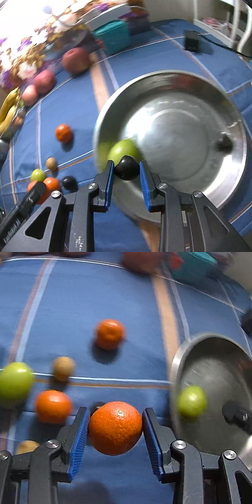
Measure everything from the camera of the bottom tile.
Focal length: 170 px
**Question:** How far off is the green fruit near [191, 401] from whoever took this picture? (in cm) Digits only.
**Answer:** 18.0

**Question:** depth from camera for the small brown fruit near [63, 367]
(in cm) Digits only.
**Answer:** 17.6

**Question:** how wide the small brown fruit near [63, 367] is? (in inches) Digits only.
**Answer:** 0.9

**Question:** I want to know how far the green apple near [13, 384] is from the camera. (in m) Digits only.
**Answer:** 0.144

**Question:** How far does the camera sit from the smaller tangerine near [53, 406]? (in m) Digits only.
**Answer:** 0.148

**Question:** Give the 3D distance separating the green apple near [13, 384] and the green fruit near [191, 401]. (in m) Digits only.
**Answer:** 0.189

